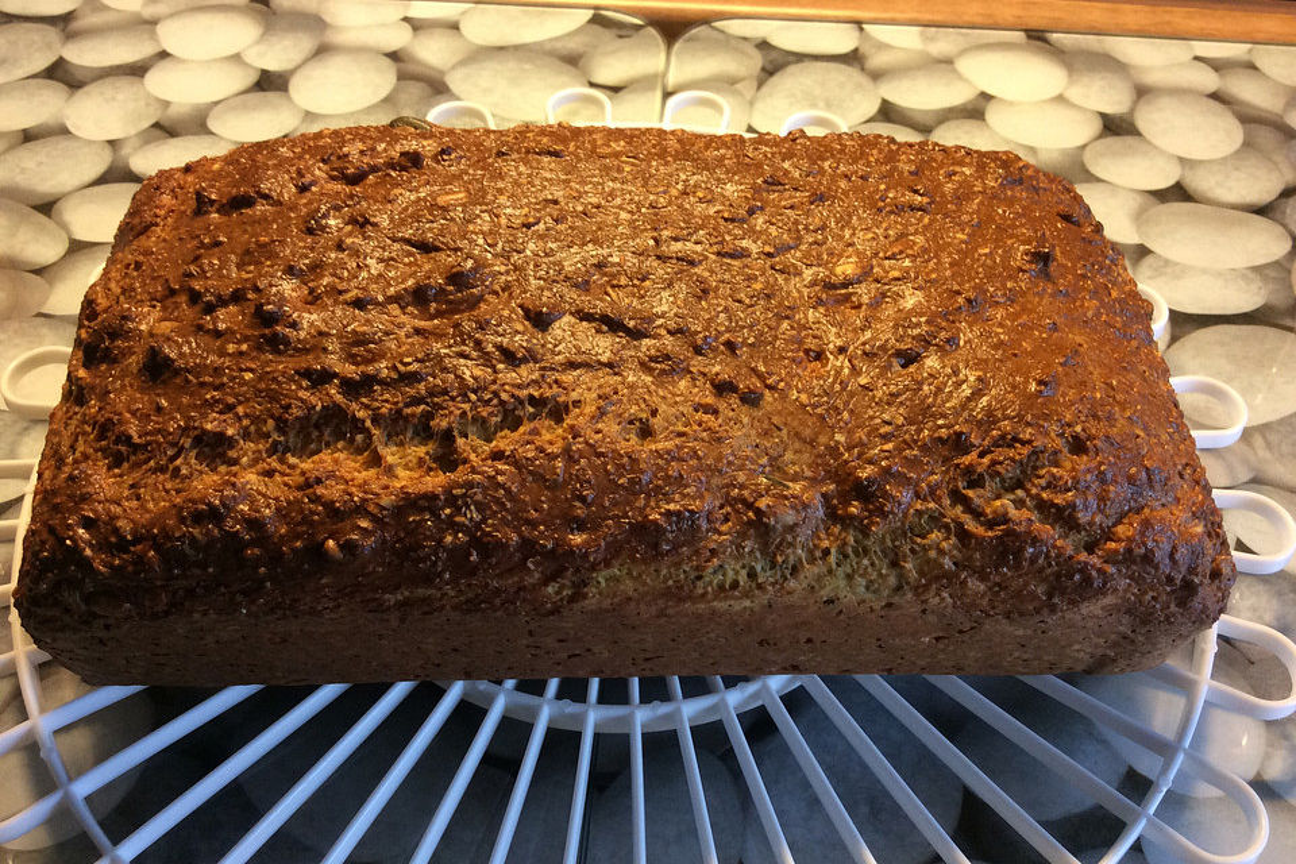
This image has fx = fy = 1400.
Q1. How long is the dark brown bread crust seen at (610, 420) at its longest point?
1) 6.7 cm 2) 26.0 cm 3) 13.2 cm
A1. 2)

